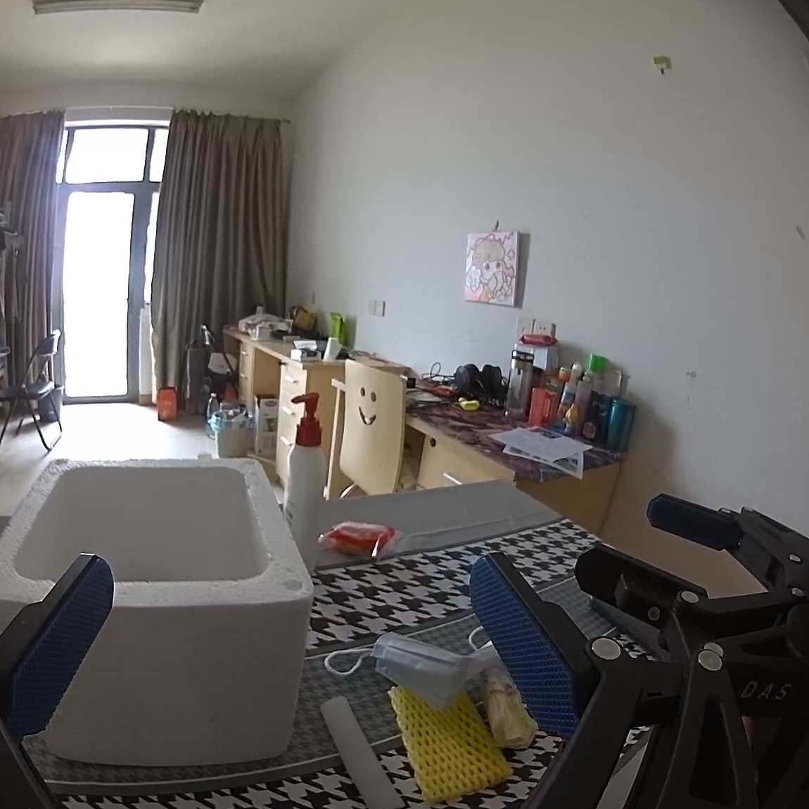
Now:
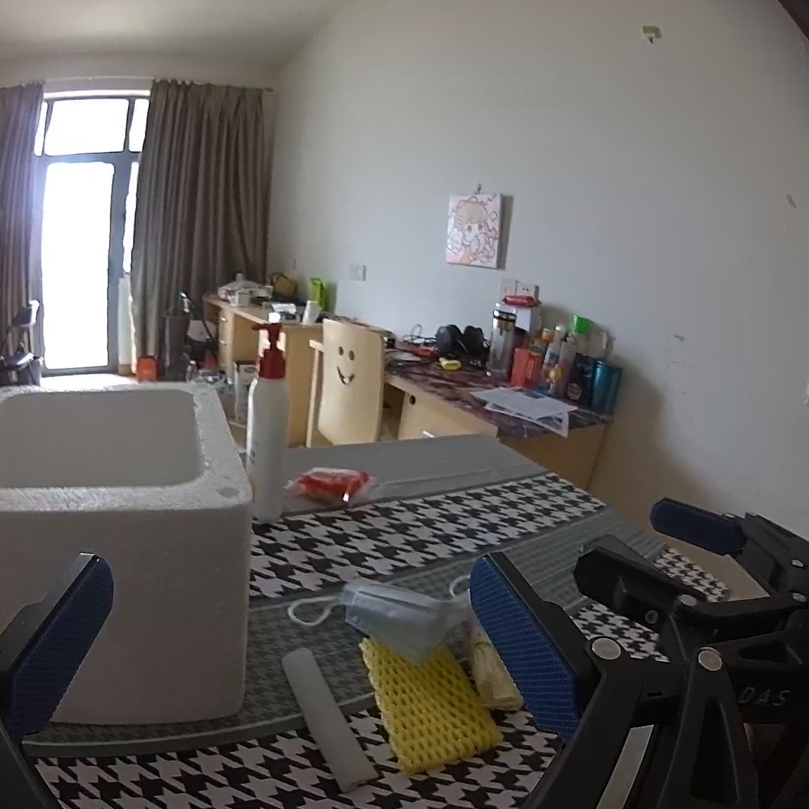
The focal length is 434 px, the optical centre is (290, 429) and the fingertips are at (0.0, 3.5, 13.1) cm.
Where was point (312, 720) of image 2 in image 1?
[347, 758]
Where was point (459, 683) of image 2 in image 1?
[476, 725]
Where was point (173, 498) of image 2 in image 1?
[246, 591]
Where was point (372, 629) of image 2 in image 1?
[400, 679]
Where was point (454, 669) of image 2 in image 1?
[471, 713]
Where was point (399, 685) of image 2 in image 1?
[424, 728]
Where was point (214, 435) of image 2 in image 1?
[272, 523]
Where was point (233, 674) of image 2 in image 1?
[283, 722]
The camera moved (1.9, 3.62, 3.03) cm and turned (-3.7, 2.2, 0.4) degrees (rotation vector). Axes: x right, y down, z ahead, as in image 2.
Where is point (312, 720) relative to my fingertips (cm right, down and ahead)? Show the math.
Match in image 1: (347, 758)
Lens distortion: too large to triangulate
Depth by eye ≈ 21.7 cm
Right of the camera ≈ 1.3 cm
Down from the camera ≈ 17.3 cm
From the fingertips = (right, down, depth) - fingertips = (1.3, 17.3, 21.7) - (0.0, 3.5, 13.1) = (1.3, 13.8, 8.6) cm
Between the fingers? no
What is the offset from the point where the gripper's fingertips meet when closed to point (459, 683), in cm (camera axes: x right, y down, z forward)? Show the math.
Match in image 1: (476, 725)
Lens distortion: too large to triangulate
Depth by eye ≈ 23.7 cm
Right of the camera ≈ 11.3 cm
Down from the camera ≈ 16.9 cm
From the fingertips = (right, down, depth) - fingertips = (11.3, 16.9, 23.7) - (0.0, 3.5, 13.1) = (11.3, 13.4, 10.6) cm
Between the fingers? no
